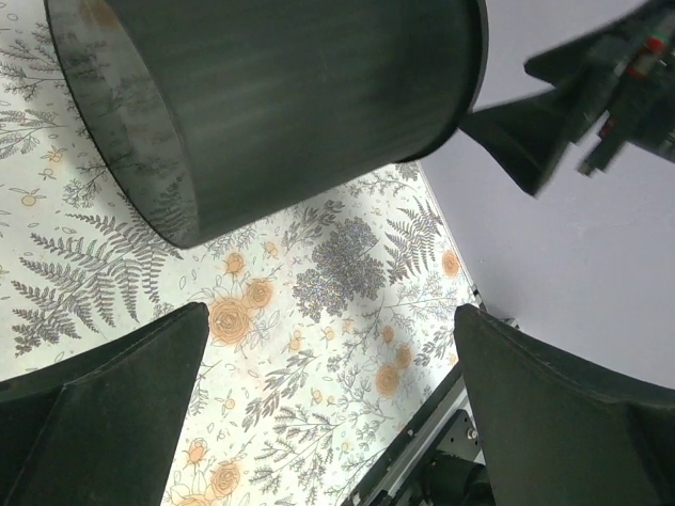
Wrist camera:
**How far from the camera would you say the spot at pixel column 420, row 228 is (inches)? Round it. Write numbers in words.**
Twenty-four inches

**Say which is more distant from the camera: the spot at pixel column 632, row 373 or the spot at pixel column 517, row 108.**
The spot at pixel column 632, row 373

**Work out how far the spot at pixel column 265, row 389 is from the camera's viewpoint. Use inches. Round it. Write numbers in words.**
Sixteen inches

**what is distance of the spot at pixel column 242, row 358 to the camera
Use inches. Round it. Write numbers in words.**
Sixteen inches

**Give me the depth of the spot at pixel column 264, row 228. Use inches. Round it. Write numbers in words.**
Seventeen inches

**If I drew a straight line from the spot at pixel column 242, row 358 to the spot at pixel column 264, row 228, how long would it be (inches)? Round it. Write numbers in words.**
Five inches

